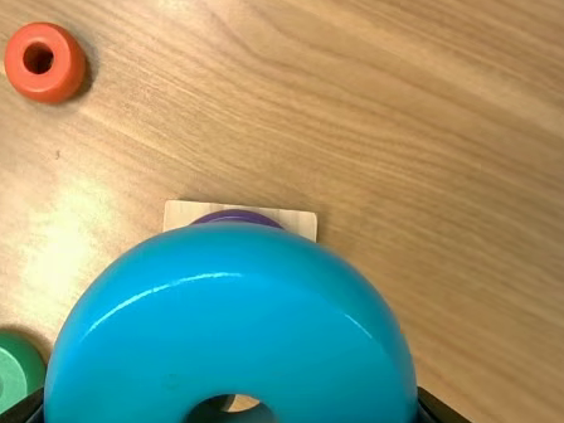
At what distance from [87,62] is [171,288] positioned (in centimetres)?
25.2

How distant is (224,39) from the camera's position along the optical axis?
0.282 metres

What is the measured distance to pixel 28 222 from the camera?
0.906 ft

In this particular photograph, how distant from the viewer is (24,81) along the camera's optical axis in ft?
0.842

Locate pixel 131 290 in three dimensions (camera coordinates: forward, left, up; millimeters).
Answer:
(69, 22, -11)

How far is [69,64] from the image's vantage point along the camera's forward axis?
10.15 inches

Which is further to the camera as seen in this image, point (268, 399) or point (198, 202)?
point (198, 202)

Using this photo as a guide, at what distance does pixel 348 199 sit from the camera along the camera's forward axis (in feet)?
0.943

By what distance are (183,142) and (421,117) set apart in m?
0.136

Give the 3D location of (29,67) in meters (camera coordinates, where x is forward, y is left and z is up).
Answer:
(0.261, 0.140, 0.080)

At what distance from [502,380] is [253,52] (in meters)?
0.240

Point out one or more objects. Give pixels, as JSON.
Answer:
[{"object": "light blue ring", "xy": [233, 285]}]

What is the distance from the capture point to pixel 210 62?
282 millimetres

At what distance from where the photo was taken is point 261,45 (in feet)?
0.930

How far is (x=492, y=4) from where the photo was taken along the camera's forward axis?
11.46 inches

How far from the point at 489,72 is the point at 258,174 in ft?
0.466

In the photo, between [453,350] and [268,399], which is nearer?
[268,399]
